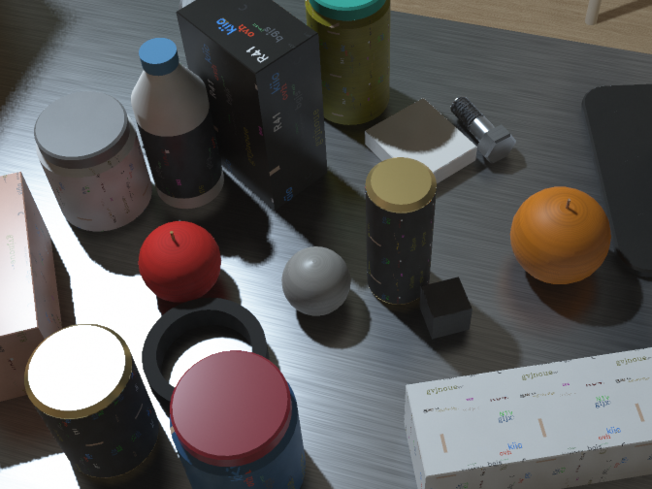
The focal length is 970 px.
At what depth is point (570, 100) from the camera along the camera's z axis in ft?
3.10

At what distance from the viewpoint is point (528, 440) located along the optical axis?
0.67 meters

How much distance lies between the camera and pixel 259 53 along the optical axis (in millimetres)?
755

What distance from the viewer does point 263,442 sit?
0.63 metres

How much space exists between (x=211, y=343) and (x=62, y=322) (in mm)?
129

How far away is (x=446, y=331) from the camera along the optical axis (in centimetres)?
79.1

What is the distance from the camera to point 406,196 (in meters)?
0.71

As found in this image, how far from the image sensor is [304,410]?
76.3 cm

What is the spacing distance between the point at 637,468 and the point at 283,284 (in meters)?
0.30

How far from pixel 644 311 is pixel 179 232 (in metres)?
0.39

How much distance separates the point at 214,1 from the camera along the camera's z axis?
2.601 ft

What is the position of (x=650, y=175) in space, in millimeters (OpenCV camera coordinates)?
(292, -62, 873)

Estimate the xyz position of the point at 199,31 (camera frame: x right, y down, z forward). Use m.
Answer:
(-0.101, -0.169, 0.776)

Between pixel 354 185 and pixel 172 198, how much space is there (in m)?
0.17

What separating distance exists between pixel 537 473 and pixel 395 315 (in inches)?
7.32

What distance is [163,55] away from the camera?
0.77 m

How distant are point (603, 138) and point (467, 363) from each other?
270 mm

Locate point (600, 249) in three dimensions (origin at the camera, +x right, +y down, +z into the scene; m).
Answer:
(0.219, 0.004, 0.775)
